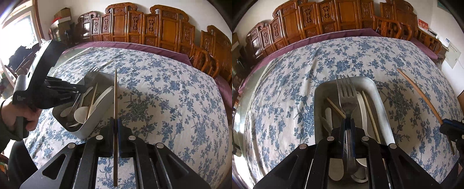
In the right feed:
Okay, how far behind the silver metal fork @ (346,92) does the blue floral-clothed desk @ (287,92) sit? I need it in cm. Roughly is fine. 10
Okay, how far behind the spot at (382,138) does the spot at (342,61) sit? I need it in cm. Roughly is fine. 14
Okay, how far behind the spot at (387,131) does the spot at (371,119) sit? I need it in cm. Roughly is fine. 5
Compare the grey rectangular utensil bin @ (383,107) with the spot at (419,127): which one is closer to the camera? grey rectangular utensil bin @ (383,107)
